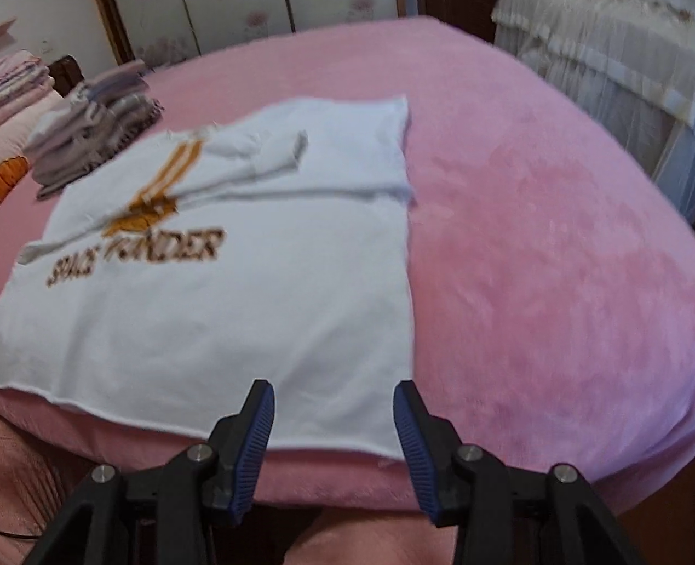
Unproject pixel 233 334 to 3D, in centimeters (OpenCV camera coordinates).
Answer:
(-7.0, 3.1, 19.6)

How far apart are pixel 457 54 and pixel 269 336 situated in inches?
28.25

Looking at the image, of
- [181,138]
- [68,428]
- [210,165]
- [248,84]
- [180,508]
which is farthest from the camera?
[248,84]

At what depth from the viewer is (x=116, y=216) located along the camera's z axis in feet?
0.981

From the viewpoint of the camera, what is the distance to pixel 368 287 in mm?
204

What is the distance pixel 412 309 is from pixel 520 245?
0.096 metres

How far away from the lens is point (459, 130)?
32.6 cm

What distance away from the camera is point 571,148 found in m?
0.294

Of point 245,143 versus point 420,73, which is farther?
point 420,73

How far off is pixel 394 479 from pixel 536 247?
17.7 centimetres

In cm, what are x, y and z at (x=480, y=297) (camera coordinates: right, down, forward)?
(8.1, 0.9, 19.3)

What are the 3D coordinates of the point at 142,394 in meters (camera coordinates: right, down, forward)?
(-0.137, 0.074, 0.185)

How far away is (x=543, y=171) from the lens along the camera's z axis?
265 millimetres

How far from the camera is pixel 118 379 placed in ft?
0.621

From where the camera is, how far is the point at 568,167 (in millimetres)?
268

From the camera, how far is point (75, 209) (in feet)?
1.154

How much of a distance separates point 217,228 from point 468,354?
210 mm

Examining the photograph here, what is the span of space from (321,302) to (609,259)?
0.209 m

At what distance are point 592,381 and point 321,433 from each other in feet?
0.543

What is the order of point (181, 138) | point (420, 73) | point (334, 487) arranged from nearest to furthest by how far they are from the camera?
point (334, 487) < point (181, 138) < point (420, 73)

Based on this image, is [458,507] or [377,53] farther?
[377,53]

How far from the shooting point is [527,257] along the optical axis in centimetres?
20.5

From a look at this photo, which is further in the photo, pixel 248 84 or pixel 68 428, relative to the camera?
pixel 248 84
